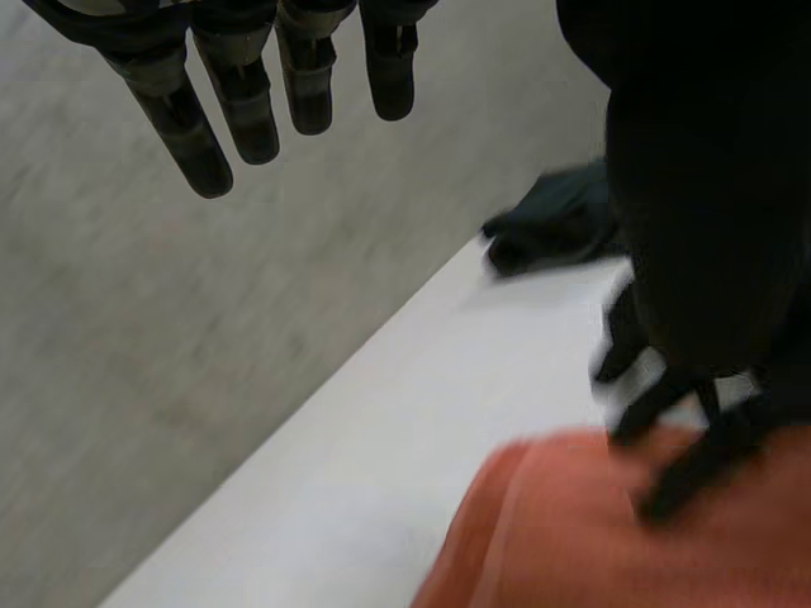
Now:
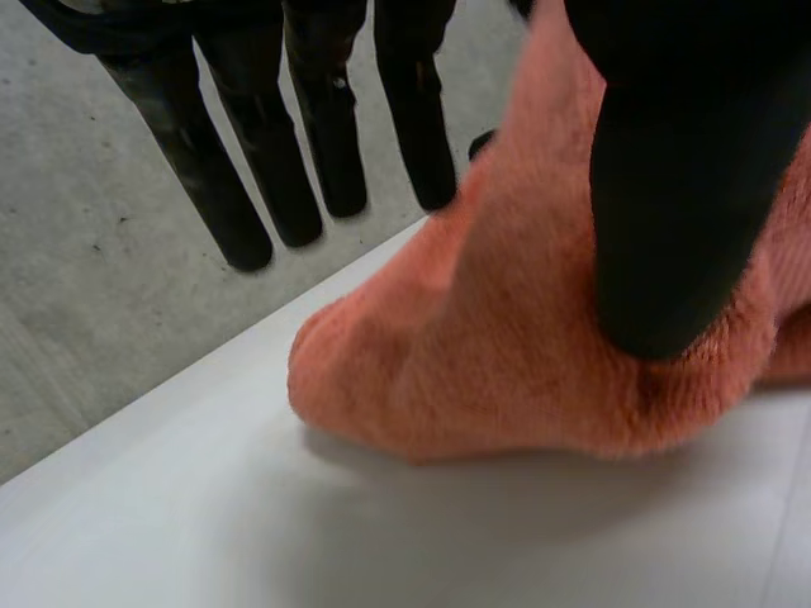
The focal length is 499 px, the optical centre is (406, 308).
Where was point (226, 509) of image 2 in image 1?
[373, 567]
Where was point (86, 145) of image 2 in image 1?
[179, 271]
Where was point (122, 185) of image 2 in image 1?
[208, 296]
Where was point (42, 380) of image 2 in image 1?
[176, 460]
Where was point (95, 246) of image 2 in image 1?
[196, 349]
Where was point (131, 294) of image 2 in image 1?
[227, 381]
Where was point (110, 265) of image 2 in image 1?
[209, 362]
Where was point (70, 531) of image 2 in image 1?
[261, 583]
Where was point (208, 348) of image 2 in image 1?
[288, 413]
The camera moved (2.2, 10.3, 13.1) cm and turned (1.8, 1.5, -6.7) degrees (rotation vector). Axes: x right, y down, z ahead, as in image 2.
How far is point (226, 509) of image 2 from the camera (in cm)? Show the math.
Same point in image 1: (373, 567)
Lens distortion: small
Corrected for the turn = (373, 567) rotated by (-1.8, -1.5, 6.7) degrees = (328, 581)
Disparity in x = 328 - 226 = 102 px
Pixels from centre = 328 - 406 = -78 px
Depth = (focal length * move right - pixels from centre * move ahead) / disparity = (499 * 2.2 - (-78) * 13.1) / 102 = (1097.8 - (-1021.8)) / 102 = 2119.6 / 102 = 20.8 cm
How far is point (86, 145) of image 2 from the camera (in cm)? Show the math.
Same point in image 1: (179, 271)
Lens distortion: small
Corrected for the turn = (179, 271) rotated by (-1.8, -1.5, 6.7) degrees = (169, 259)
Disparity in y = 259 - 145 = 114 px
Pixels from centre = 259 - 308 = -49 px
Depth = (focal length * move down - pixels from centre * move ahead) / disparity = (499 * 10.3 - (-49) * 13.1) / 114 = (5139.7 - (-641.9)) / 114 = 5781.6 / 114 = 50.7 cm
